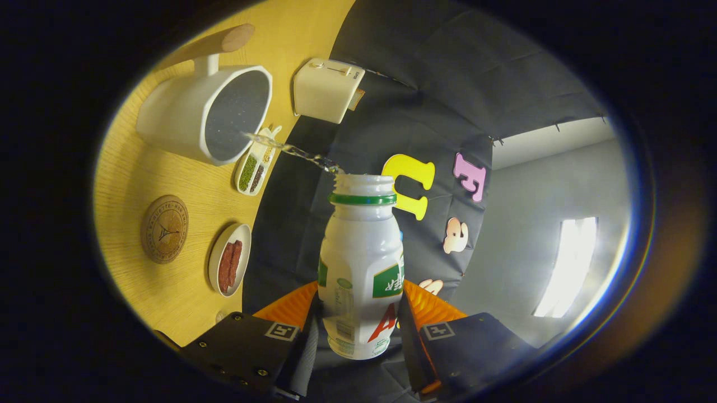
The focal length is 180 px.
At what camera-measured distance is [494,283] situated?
54.69 inches

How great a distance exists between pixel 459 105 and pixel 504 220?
152.2cm

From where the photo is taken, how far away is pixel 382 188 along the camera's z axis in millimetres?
97

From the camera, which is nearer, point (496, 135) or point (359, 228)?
point (359, 228)

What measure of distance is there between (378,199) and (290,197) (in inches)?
27.91

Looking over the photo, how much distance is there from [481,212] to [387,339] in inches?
53.77

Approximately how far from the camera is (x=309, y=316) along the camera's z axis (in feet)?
0.278

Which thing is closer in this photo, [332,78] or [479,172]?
[332,78]

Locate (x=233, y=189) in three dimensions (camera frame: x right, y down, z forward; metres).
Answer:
(-0.267, -0.045, 0.309)

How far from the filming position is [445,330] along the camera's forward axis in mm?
61

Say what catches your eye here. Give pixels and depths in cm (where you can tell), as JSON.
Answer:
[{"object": "white cup", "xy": [204, 115]}, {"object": "white plastic bottle", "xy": [361, 263], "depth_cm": 9.0}, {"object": "thin clear stream", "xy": [291, 150]}, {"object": "cream toaster", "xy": [326, 89], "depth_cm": 36.8}, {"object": "small white plate", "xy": [228, 266], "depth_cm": 30.2}, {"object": "yellow wooden table", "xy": [129, 179]}]

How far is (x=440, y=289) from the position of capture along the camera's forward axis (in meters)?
1.042

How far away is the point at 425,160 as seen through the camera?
3.240 ft

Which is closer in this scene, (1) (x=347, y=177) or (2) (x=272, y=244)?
(1) (x=347, y=177)

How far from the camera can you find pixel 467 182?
1123mm

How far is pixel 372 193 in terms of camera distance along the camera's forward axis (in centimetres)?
9.5

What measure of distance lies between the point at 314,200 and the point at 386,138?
0.521 meters

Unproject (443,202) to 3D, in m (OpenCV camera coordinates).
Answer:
(0.476, -0.039, 1.026)
